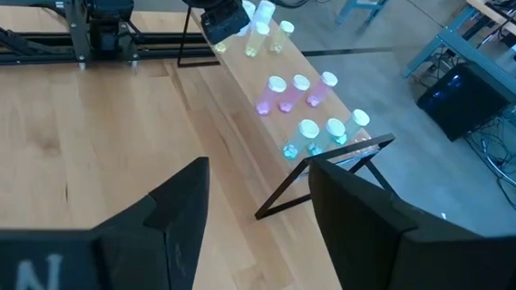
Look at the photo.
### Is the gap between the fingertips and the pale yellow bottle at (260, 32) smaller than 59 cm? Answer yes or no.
Yes.

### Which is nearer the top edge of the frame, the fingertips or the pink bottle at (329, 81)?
The pink bottle at (329, 81).

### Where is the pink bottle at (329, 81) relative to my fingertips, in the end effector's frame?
Right: 15.4 cm, down: 4.7 cm, forward: 38.0 cm.

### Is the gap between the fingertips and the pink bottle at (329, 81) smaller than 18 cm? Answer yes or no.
No.

